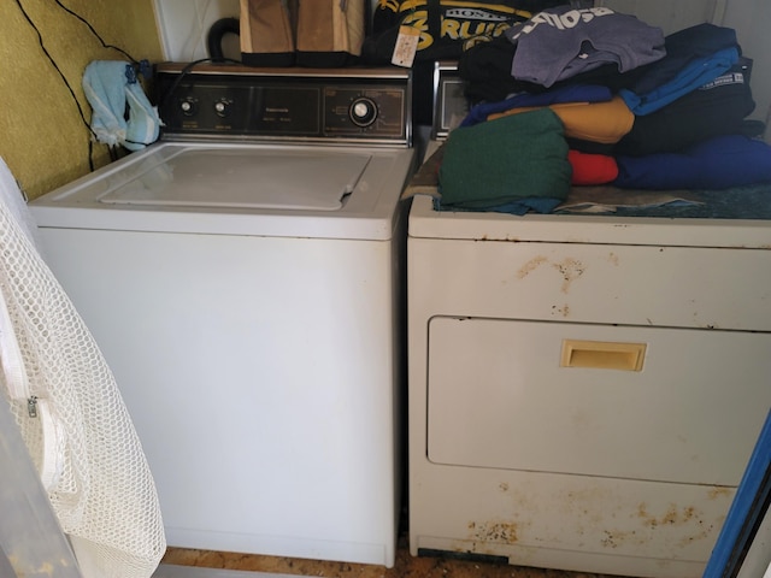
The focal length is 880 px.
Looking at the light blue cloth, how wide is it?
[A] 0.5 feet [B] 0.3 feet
A

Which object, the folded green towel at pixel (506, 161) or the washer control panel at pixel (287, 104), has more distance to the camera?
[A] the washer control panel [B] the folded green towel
A

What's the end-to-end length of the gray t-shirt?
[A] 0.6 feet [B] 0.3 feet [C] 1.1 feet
C

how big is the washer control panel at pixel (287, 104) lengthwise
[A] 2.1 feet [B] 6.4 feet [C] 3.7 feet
A

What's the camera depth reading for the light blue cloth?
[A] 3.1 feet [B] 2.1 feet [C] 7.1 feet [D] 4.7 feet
C

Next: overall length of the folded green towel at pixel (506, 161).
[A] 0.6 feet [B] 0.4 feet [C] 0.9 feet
C

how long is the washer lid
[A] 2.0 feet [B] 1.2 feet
A

